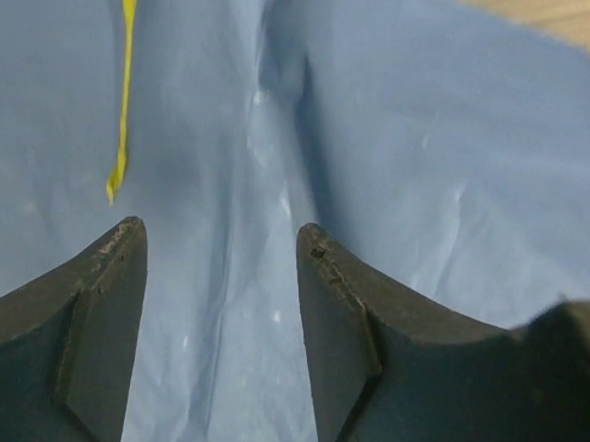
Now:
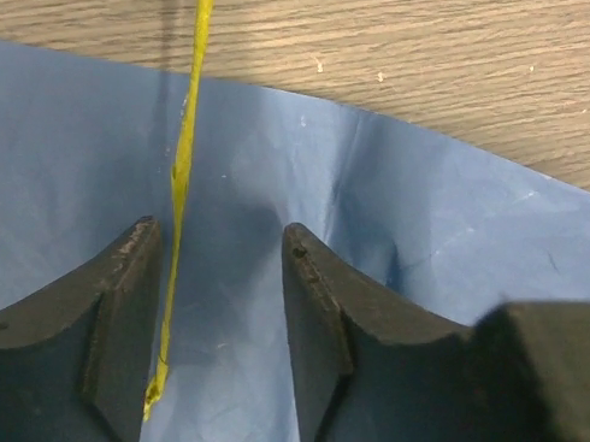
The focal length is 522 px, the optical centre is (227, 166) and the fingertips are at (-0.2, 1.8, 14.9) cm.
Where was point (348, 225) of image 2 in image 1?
[273, 46]
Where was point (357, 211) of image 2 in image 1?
[279, 30]
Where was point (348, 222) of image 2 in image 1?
[273, 43]
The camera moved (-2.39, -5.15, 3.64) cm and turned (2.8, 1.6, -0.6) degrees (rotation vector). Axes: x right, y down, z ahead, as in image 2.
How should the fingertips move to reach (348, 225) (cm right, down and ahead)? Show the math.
Same point in image 1: (273, 46)
Lens distortion: small
Without the rotation = (273, 46) rotated by (-2.8, -1.6, 0.6) degrees = (259, 73)
Disparity in y = 73 - 225 = -152 px
Pixels from centre = 73 - 166 = -93 px
Depth = (focal length × move down - pixels from centre × move ahead) / disparity = (522 × (-5.15) - (-93) × 3.64) / (-152) = (-2688.3 - (-338.52)) / (-152) = -2349.78 / (-152) = 15.5 cm
Right of the camera = (x - centre x) × depth / focal length = (348 - 227) × 15.5 / 522 = 3.6 cm
Down from the camera = (y - centre y) × depth / focal length = (225 - 166) × 15.5 / 522 = 1.8 cm
Offset = (right, down, depth) - fingertips = (3.6, 1.8, 15.5) - (-0.2, 1.8, 14.9) = (3.8, 0.0, 0.6) cm
Is that point where the fingertips would close? maybe
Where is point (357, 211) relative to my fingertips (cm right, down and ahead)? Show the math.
Same point in image 1: (279, 30)
Lens distortion: small
Without the rotation = (279, 30) rotated by (-2.8, -1.6, 0.6) degrees = (265, 58)
Disparity in y = 58 - 211 = -153 px
Pixels from centre = 58 - 166 = -108 px
Depth = (focal length × move down - pixels from centre × move ahead) / disparity = (522 × (-5.15) - (-108) × 3.64) / (-153) = (-2688.3 - (-393.12)) / (-153) = -2295.18 / (-153) = 15.0 cm
Right of the camera = (x - centre x) × depth / focal length = (357 - 227) × 15.0 / 522 = 3.7 cm
Down from the camera = (y - centre y) × depth / focal length = (211 - 166) × 15.0 / 522 = 1.3 cm
Offset = (right, down, depth) - fingertips = (3.7, 1.3, 15.0) - (-0.2, 1.8, 14.9) = (3.9, -0.5, 0.1) cm
Is that point where the fingertips would close? maybe
